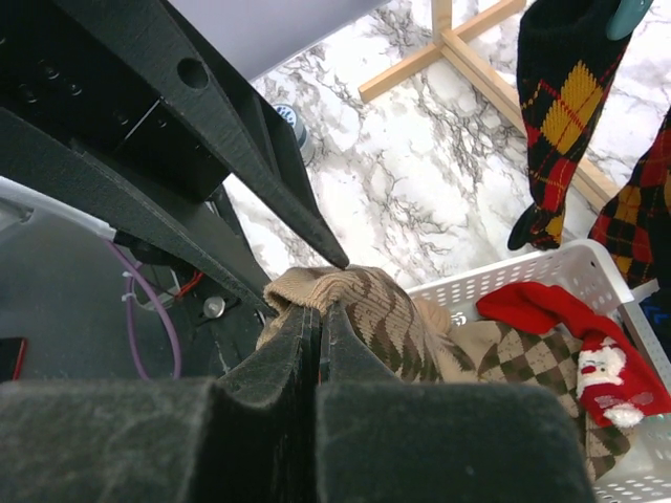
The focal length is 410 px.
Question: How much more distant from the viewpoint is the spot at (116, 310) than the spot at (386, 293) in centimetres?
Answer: Depth difference is 38.4 cm.

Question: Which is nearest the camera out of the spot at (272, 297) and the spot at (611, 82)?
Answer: The spot at (272, 297) is closest.

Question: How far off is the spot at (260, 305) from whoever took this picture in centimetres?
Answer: Its depth is about 14.7 cm.

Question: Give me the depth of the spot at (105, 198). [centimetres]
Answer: Roughly 13.1 cm from the viewpoint.

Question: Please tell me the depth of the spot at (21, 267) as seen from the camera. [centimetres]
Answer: Its depth is about 64.8 cm.

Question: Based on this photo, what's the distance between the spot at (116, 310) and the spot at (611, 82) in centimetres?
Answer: About 60.2 cm apart.

